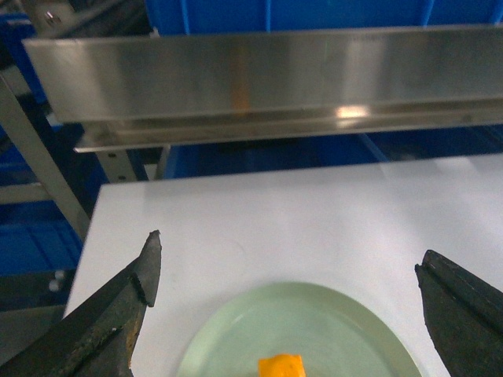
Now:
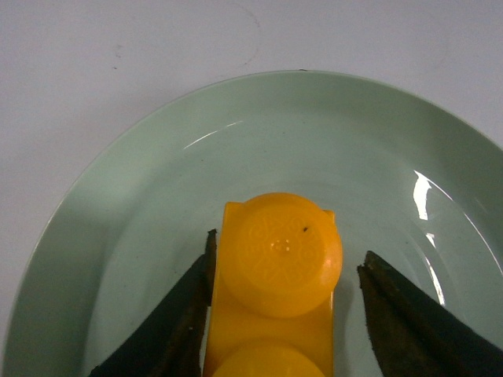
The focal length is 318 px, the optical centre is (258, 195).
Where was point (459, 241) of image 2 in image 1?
[361, 352]
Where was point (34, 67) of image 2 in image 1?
hidden
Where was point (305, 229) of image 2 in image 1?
[290, 366]
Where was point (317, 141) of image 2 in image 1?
[287, 313]
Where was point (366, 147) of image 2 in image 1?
[310, 312]
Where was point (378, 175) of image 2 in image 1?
[318, 325]
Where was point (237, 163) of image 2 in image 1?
[251, 332]
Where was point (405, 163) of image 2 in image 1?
[329, 317]
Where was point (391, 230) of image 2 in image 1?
[330, 353]
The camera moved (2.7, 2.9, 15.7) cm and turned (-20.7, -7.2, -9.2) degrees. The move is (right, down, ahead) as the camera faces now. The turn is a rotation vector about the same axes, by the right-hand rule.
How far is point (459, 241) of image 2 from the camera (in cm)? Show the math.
In image 1: (361, 352)
Lens distortion: small
Without the rotation = (361, 352) rotated by (20.7, 7.2, 9.2) degrees = (377, 246)
Shift in x = 377 - 459 = -82 px
Pixels from centre = 377 - 258 = 119 px
Depth = (focal length * move right - pixels from centre * move ahead) / shift = (318 * 2.7 - 119 * 15.7) / (-82) = (858.6 - 1868.3) / (-82) = -1009.7 / (-82) = 12.3 cm
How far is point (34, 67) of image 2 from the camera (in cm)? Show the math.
In image 1: hidden, so can't triangulate
Estimated depth ≈ 15.8 cm
